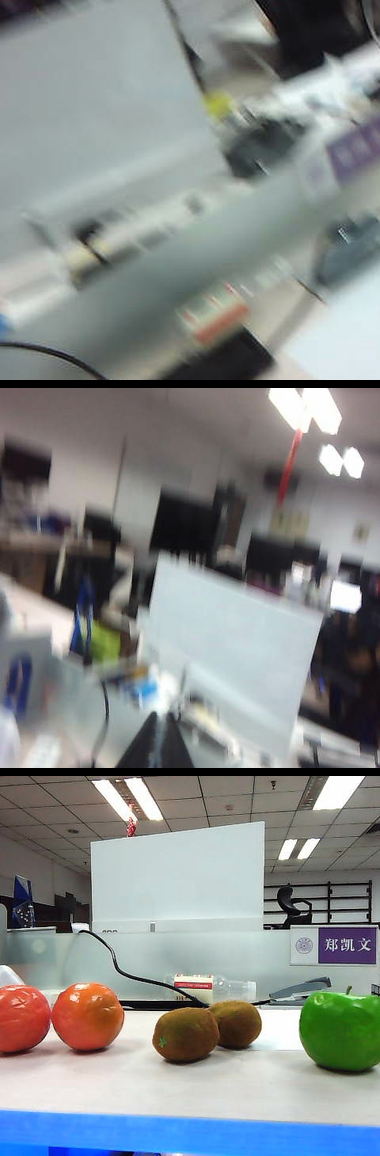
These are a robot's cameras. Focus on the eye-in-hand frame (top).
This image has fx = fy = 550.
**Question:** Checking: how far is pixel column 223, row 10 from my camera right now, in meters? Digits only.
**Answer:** 3.943

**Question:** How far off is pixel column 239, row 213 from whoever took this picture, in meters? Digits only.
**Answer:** 0.800

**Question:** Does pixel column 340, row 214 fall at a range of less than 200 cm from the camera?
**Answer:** Yes

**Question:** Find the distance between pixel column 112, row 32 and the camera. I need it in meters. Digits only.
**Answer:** 0.788

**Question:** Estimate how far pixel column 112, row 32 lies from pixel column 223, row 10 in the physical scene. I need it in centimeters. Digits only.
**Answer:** 335.4

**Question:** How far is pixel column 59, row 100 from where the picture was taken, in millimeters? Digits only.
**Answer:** 814

